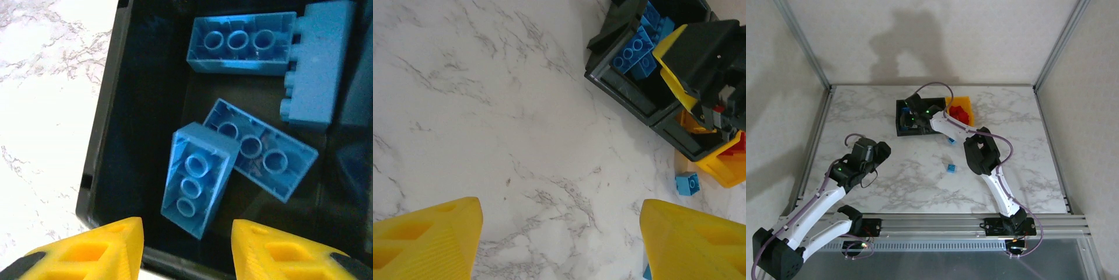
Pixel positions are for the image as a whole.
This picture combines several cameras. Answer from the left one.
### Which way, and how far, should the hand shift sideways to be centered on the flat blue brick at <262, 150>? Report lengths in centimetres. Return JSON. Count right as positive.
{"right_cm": 4.3}

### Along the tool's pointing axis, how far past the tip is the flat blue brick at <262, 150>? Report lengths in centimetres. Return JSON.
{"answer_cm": 4.9}

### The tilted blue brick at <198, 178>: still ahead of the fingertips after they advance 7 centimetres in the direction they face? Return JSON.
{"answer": false}

